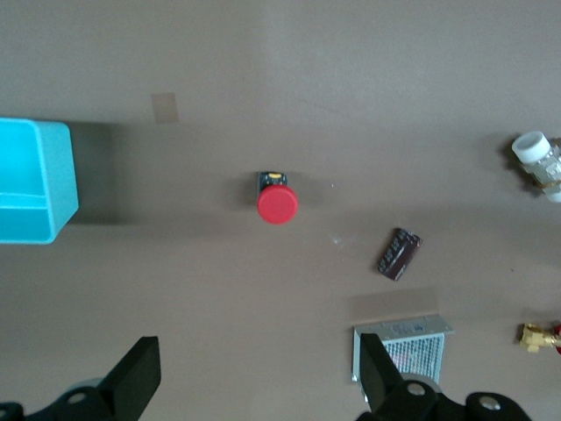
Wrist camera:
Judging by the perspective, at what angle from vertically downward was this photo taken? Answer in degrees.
20
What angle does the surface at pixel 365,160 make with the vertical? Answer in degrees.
90
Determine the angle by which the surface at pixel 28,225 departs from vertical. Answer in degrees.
5
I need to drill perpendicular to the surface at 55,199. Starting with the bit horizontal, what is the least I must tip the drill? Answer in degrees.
3
